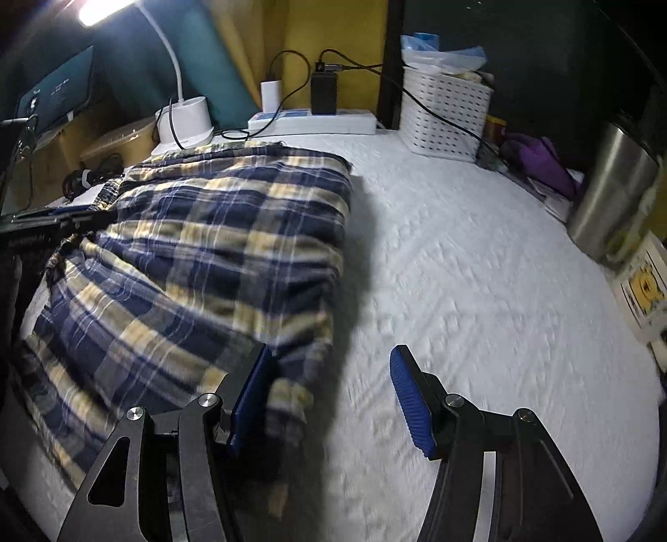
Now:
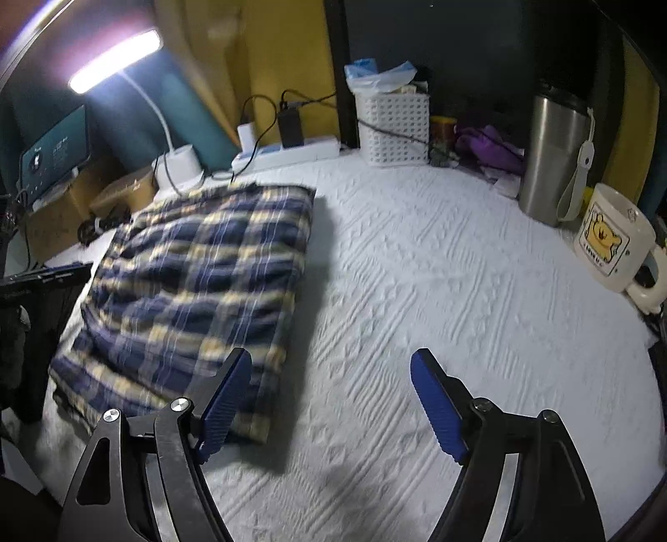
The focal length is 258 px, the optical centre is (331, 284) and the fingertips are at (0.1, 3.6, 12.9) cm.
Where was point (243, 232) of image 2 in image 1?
[258, 208]
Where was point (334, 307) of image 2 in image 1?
[381, 334]
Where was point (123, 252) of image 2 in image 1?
[108, 212]
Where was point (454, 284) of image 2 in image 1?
[516, 318]
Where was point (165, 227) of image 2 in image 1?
[158, 188]
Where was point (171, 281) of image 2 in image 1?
[159, 265]
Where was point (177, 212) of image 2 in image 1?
[176, 167]
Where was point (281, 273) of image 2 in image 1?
[311, 281]
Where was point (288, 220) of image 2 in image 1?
[323, 199]
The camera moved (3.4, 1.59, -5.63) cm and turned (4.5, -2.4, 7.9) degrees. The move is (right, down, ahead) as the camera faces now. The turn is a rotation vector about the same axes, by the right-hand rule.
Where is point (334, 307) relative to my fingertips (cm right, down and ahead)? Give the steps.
In image 1: (381, 334)
Lens distortion: small
Without the rotation = (381, 334) rotated by (-4.5, 2.4, -7.9) degrees = (401, 348)
Parallax in x = 401 - 334 = 67 px
Pixels from centre = 401 - 331 = 70 px
Depth = (focal length * move right - pixels from centre * move ahead) / parallax = (258 * 3.4 - 70 * (-5.63)) / 67 = (877.2 - (-394.1)) / 67 = 1271.3 / 67 = 19.0 cm
Right of the camera = (x - centre x) * depth / focal length = (334 - 331) * 19.0 / 258 = 0.2 cm
Down from the camera = (y - centre y) * depth / focal length = (307 - 284) * 19.0 / 258 = 1.7 cm
From the fingertips = (right, down, depth) - fingertips = (0.2, 1.7, 19.0) - (0.1, 3.6, 12.9) = (0.1, -1.9, 6.1) cm
Between the fingers? no
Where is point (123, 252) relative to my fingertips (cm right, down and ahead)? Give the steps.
In image 1: (108, 212)
Lens distortion: too large to triangulate
Estimated depth ~ 21.9 cm
Right of the camera ~ -23.5 cm
Down from the camera ~ -3.7 cm
From the fingertips = (right, down, depth) - fingertips = (-23.5, -3.7, 21.9) - (0.1, 3.6, 12.9) = (-23.6, -7.3, 9.0) cm
Between the fingers? no
